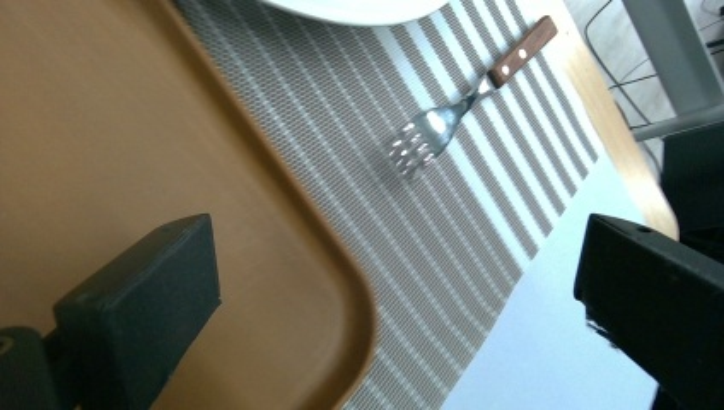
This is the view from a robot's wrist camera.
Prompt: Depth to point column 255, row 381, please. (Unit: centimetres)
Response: 13cm

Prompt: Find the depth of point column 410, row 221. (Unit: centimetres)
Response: 18cm

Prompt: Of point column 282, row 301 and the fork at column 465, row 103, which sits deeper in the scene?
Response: the fork at column 465, row 103

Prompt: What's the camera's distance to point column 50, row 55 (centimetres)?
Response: 12cm

